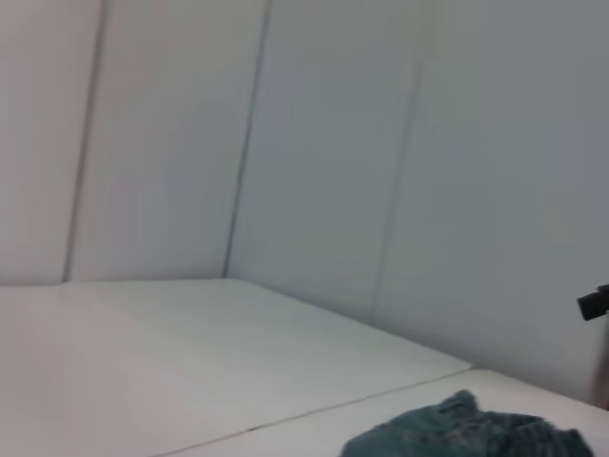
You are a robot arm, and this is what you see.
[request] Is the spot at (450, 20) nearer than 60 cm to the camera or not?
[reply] no
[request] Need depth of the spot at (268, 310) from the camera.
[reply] Maybe 106.9 cm.
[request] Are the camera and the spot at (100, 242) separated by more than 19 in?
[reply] yes
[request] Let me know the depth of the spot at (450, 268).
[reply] That's 100.6 cm.
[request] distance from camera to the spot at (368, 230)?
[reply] I'd estimate 111.0 cm.
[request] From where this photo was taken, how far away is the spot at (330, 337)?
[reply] It's roughly 95.3 cm from the lens.
